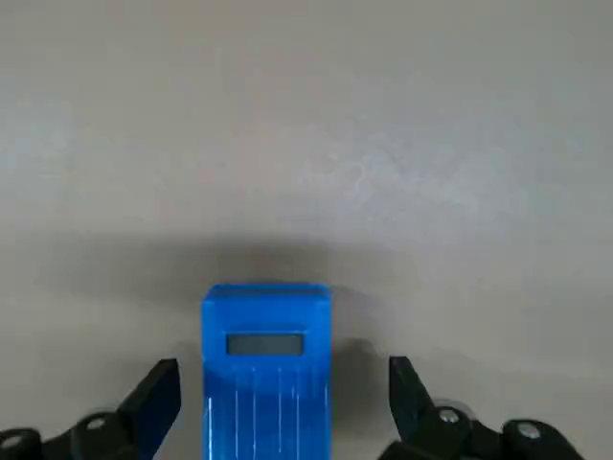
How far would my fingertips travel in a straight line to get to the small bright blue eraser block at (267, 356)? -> 13mm.
